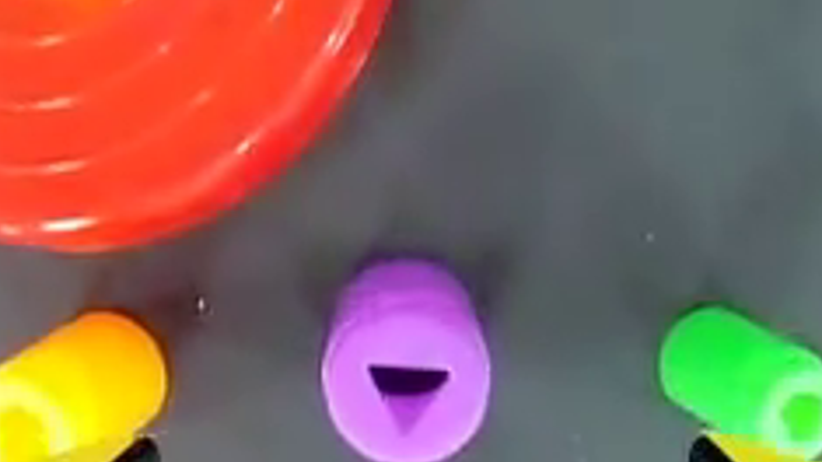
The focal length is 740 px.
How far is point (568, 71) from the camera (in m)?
0.185
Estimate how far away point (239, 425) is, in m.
0.180
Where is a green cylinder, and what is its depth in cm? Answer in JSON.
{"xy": [732, 376], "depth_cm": 15.1}
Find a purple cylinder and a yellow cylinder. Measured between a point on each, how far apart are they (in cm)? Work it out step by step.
Purple cylinder: at (407, 351), depth: about 13.0 cm
Yellow cylinder: at (89, 386), depth: about 13.9 cm
Gap across the image: about 7.0 cm
Depth gap = 13.9 - 13.0 = 0.9 cm
Total distance = sqrt(gap across the image^2 + depth gap^2) = sqrt(7.0^2 + 0.9^2) = 7.1 cm
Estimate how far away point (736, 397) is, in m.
0.146
